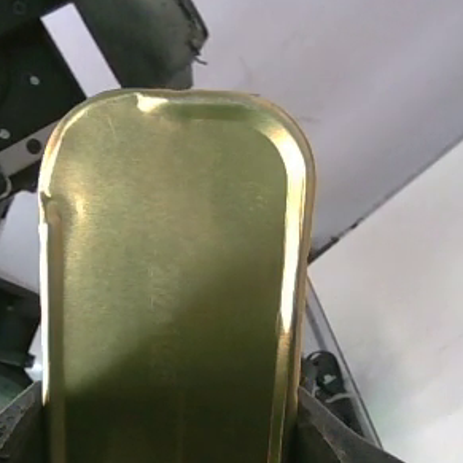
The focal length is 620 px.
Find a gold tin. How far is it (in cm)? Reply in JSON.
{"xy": [177, 194], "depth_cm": 11.2}
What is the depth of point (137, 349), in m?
0.119
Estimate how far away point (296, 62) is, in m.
0.686
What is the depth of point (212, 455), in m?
0.122
